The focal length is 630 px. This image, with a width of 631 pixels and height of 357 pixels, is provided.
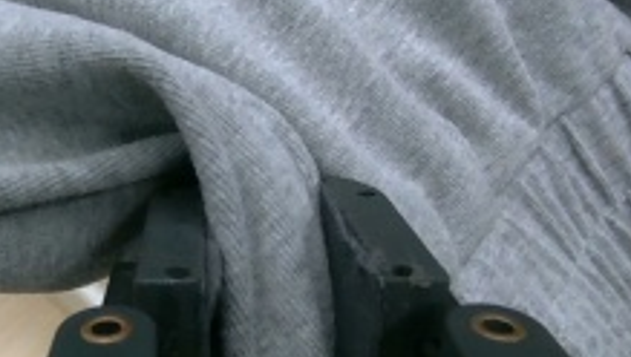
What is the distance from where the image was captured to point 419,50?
0.414 feet

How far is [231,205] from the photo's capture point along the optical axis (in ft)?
0.290

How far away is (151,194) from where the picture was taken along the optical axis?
0.098 meters

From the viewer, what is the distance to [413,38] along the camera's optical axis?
0.420ft

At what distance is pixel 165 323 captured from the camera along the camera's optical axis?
0.239 ft

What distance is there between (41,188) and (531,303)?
0.332 ft

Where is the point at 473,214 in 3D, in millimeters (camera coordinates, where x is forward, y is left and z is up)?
(123, -29, -7)

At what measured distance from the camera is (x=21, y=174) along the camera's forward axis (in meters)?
0.090

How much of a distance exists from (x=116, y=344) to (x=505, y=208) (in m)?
0.095

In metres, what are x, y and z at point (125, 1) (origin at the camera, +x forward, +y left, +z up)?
(0.094, 0.029, 0.028)

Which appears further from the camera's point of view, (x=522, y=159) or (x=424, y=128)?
(x=522, y=159)

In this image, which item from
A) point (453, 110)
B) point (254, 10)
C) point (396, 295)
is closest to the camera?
point (396, 295)

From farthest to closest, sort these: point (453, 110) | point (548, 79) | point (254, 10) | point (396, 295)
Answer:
point (548, 79) → point (453, 110) → point (254, 10) → point (396, 295)

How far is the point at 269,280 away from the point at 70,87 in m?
0.041

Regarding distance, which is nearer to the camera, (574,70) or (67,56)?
(67,56)

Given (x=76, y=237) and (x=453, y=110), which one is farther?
(x=453, y=110)

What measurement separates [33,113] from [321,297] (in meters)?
0.052

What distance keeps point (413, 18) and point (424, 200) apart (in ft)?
0.133

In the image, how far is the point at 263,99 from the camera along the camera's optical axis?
0.324 ft

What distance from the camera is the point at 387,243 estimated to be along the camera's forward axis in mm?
84

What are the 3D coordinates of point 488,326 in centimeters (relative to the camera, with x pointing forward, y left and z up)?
(7.4, -1.9, -1.7)

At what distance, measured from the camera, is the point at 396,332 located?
0.077 meters

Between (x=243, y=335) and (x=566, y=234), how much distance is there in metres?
0.090
